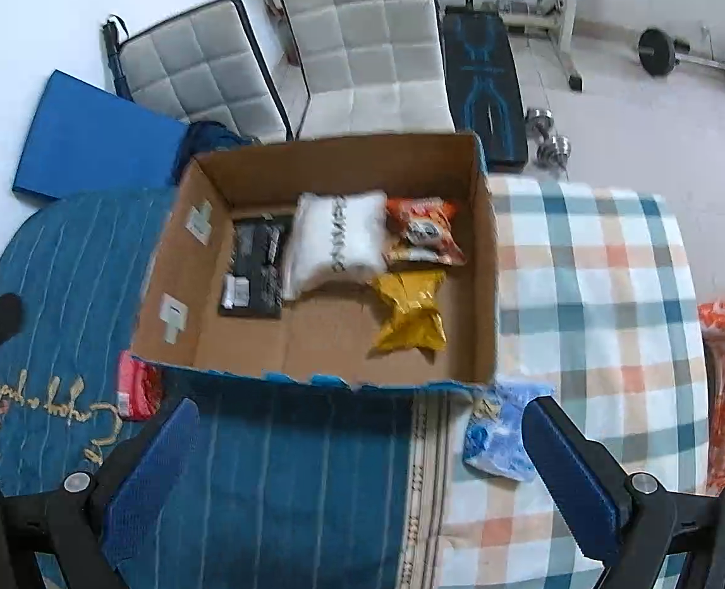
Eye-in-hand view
Of the surface at column 490, row 497 and the surface at column 190, row 246, the one nearer the lens is the surface at column 490, row 497.
In the real scene, the surface at column 353, row 274 and the surface at column 162, row 76 are separated by 34.4 inches, point to point.
From the lens, the surface at column 162, row 76 is about 32.2 inches away.
The surface at column 567, row 376 and the surface at column 255, row 18 are 74.3 inches apart.
From the viewpoint of this photo, the surface at column 255, row 18 is 56.4 inches away.
